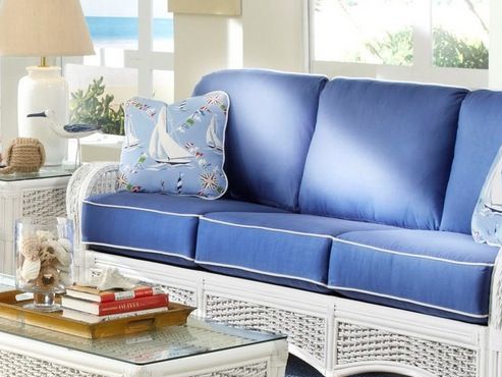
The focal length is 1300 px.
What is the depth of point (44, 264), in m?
3.21
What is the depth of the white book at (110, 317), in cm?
306.4
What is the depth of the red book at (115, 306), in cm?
308.6
